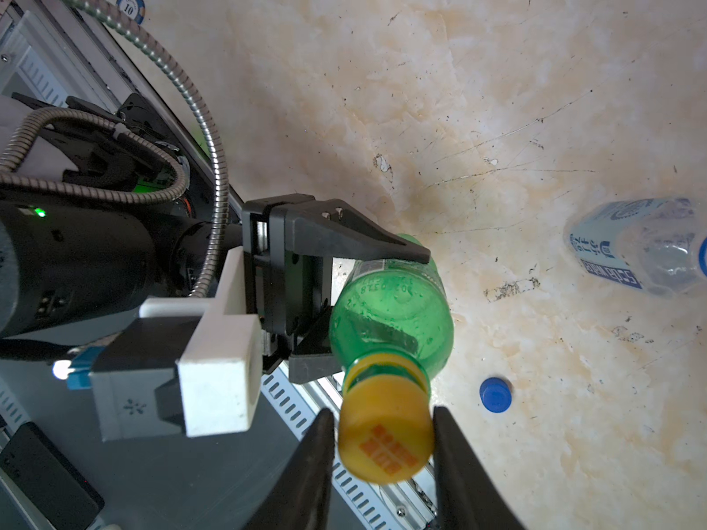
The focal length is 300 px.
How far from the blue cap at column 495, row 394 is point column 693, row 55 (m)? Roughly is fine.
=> roughly 0.36 metres
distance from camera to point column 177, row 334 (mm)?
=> roughly 108 millimetres
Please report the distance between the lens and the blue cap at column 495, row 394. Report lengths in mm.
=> roughly 310 millimetres
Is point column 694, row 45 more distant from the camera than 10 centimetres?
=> yes
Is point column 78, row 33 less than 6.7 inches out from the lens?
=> no
